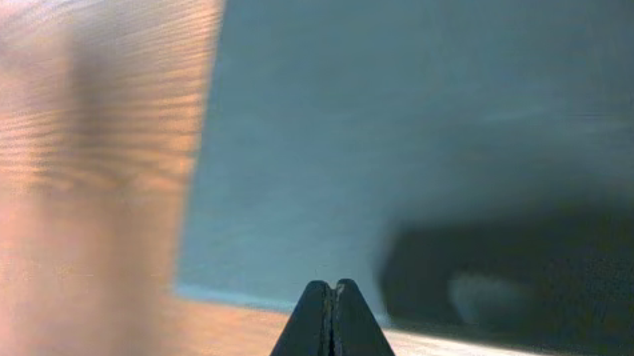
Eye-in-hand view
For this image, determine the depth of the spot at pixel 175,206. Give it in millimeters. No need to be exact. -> Approximately 293 mm.
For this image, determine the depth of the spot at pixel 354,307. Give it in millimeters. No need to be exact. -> Approximately 81 mm.
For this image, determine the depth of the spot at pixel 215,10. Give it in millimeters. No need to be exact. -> Approximately 322 mm.
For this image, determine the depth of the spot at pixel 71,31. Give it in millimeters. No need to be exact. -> Approximately 449 mm.
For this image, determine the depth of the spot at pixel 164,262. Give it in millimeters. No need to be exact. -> Approximately 285 mm.
